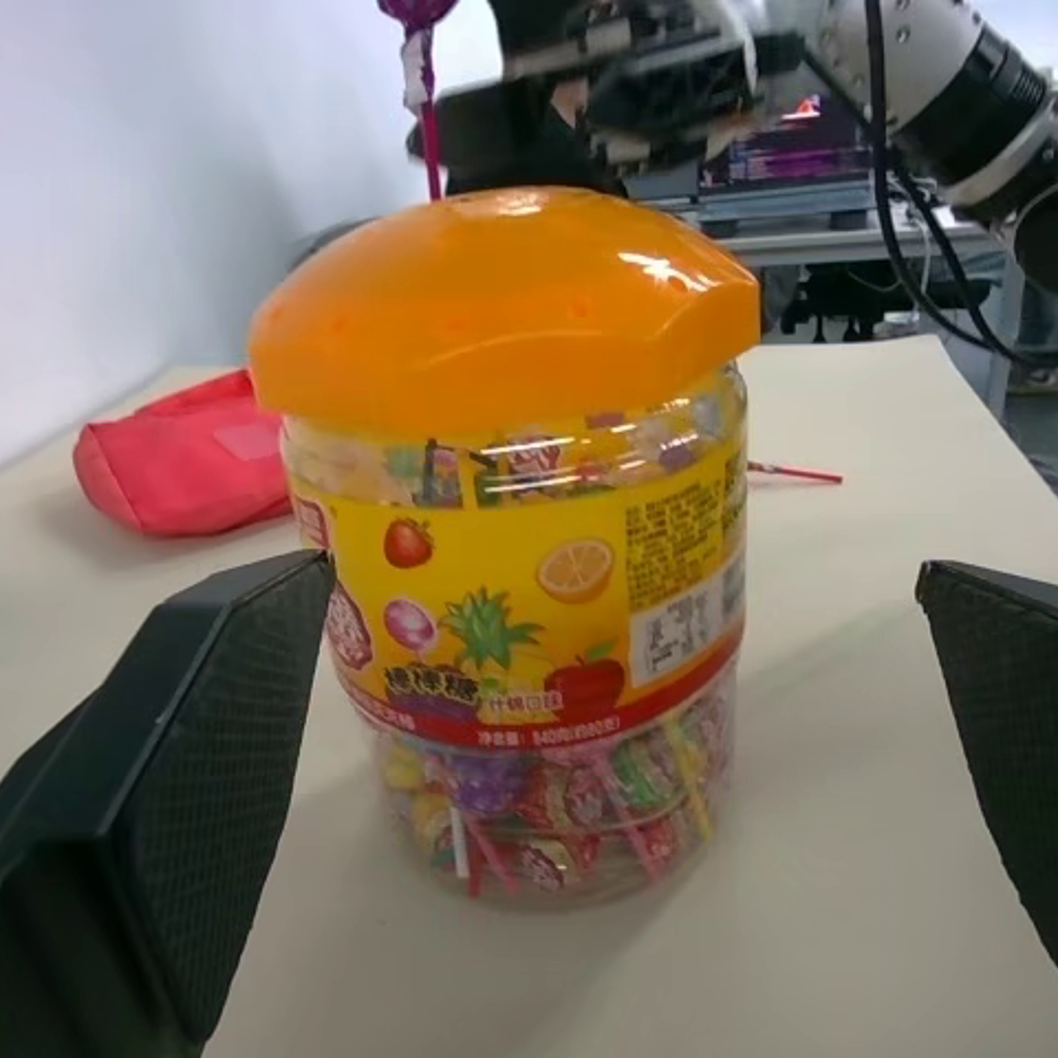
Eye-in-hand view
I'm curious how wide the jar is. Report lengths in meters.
0.108 metres

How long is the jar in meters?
0.185 metres

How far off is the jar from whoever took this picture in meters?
0.184 metres

